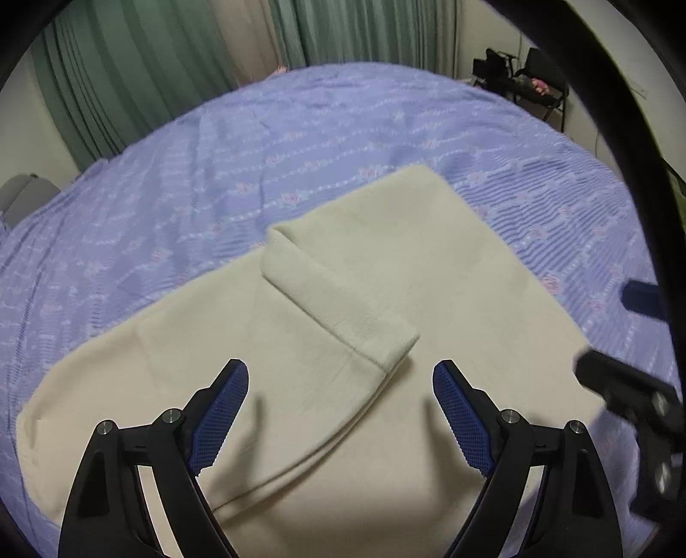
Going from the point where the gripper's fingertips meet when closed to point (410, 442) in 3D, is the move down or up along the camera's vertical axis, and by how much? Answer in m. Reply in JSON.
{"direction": "down", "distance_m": 0.045}

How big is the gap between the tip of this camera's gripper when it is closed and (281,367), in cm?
3.2

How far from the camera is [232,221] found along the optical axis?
0.766 feet

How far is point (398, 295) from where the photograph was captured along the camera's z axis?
0.543 feet

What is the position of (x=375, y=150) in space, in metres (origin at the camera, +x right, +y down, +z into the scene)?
(0.042, -0.168, 0.281)

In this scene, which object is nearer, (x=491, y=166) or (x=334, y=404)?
(x=334, y=404)

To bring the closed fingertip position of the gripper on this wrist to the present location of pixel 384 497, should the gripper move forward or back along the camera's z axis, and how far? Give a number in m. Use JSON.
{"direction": "back", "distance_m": 0.026}

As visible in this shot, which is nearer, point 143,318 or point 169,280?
point 143,318

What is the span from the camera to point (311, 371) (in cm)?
12.8

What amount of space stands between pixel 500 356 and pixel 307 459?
12.5 cm

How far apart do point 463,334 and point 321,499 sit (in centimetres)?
12.6

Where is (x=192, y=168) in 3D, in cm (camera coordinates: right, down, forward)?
(-22.3, -18.5, 32.2)

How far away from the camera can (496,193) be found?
224 mm

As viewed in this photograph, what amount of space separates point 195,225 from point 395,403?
0.810ft

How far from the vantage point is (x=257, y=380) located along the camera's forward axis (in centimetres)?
13.3

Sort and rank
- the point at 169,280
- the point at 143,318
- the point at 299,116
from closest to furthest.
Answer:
the point at 143,318, the point at 169,280, the point at 299,116

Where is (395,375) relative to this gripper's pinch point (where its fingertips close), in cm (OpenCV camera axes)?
(3.1, 1.2, 1.0)

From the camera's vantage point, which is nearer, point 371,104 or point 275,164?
point 275,164

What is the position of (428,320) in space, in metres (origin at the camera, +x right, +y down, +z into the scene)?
(0.054, 0.018, 0.156)

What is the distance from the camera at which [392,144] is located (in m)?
0.29

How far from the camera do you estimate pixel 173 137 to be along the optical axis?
19.25 inches

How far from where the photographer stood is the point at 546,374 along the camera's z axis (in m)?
0.12

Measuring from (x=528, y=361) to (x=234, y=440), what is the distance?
0.589 ft

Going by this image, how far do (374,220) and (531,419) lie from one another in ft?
0.57

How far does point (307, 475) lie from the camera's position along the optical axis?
0.377 ft

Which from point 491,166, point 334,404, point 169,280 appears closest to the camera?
point 334,404

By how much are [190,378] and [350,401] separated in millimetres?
104
